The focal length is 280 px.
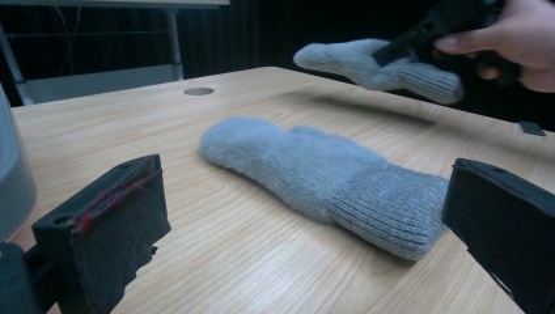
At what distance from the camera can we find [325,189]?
190 millimetres

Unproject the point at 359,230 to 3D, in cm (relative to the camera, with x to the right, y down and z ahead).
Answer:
(5.0, 4.5, 17.2)

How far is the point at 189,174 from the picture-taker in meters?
0.245

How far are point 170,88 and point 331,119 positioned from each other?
28.8cm

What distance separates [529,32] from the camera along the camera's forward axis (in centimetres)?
25.6

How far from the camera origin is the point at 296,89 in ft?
1.636

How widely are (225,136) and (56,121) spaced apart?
241 millimetres

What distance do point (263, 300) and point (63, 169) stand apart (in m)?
0.216

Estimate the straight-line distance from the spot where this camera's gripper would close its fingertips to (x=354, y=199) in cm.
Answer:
7.7

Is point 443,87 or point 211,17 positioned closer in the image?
point 443,87

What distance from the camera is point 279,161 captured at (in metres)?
0.215

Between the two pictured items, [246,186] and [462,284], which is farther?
[246,186]

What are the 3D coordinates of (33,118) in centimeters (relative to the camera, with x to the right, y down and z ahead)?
(-30.2, -4.8, 35.0)

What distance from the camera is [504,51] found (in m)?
0.274

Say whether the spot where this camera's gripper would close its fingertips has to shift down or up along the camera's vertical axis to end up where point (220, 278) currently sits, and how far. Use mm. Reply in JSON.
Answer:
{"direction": "down", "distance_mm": 59}

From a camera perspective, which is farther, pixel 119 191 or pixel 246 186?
pixel 246 186

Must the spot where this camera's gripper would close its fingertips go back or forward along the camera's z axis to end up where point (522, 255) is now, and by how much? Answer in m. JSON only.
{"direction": "back", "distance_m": 0.046}

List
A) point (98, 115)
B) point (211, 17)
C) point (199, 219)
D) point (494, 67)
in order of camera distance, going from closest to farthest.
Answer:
point (199, 219)
point (494, 67)
point (98, 115)
point (211, 17)

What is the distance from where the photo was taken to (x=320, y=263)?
0.164 m

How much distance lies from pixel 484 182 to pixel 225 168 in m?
0.208

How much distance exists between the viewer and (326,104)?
43.3cm

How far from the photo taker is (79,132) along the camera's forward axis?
0.315 m

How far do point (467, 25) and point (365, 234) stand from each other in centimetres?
25.5

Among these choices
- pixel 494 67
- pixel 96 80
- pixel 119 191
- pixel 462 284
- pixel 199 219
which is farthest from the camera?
pixel 96 80

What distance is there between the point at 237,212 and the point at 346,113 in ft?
0.837

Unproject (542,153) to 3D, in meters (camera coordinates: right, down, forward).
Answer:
(0.288, -0.003, 0.304)

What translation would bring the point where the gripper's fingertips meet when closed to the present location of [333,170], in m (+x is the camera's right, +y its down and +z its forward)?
(0.030, 0.003, 0.089)
